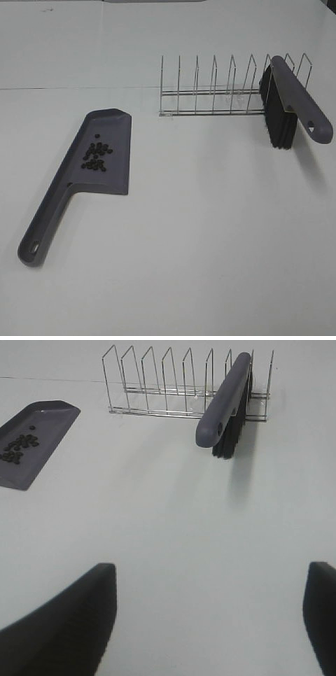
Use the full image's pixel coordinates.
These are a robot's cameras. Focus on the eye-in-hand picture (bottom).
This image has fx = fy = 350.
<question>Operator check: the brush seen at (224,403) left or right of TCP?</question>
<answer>Easy: right.</answer>
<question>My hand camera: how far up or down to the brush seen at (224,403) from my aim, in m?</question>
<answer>Go 0.022 m up.</answer>
